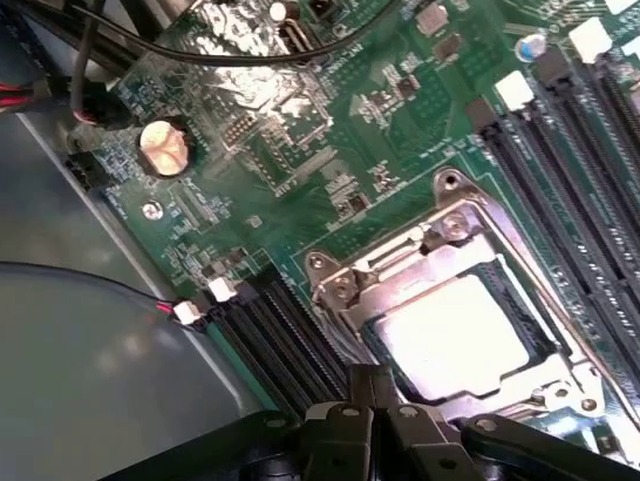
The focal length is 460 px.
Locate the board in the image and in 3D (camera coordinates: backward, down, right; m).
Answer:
(311, 109), at (-0.156, -0.044, -0.003)

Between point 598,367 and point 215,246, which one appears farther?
point 215,246

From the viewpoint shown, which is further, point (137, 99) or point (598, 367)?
point (137, 99)

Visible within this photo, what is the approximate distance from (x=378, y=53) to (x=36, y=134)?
0.446 feet

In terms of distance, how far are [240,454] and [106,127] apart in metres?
0.128

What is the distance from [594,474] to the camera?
81mm

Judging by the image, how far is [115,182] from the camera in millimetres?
189

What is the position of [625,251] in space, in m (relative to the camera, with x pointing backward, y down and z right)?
(-0.138, 0.003, 0.094)

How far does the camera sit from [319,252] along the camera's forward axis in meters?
0.171

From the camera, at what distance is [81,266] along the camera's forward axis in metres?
0.171

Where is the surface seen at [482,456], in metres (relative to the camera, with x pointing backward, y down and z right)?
(-0.097, 0.047, 0.035)

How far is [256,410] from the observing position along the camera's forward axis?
7.95 inches

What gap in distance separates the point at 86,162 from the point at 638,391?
0.718 ft

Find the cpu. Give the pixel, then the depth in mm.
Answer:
(458,336), 158 mm

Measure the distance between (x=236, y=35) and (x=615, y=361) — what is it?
0.168 metres

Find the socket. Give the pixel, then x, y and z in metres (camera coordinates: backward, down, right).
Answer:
(570, 373), at (-0.154, 0.046, 0.086)

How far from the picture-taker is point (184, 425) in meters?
0.171

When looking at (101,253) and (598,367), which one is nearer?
(598,367)

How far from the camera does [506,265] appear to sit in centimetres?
14.9

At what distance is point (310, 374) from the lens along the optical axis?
0.188m
